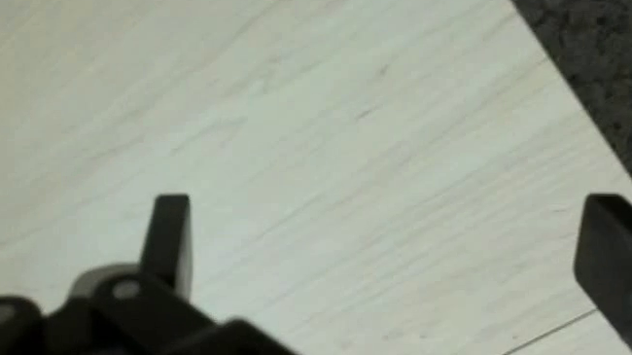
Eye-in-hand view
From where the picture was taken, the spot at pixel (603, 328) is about 392 millimeters away.
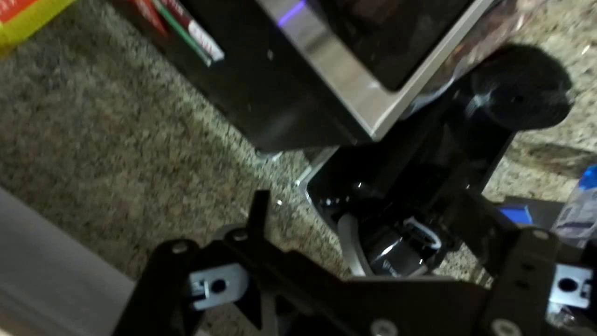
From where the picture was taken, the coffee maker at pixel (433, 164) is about 432 millimeters away.
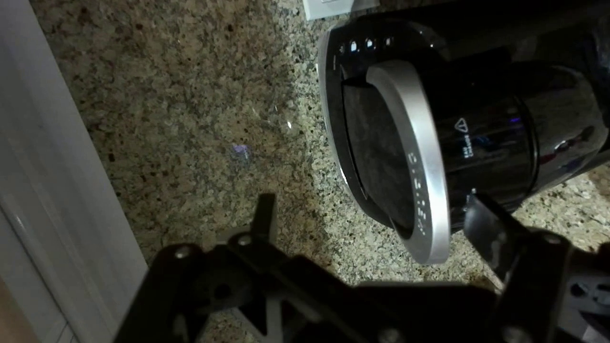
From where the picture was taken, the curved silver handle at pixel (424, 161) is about 175 millimeters away.
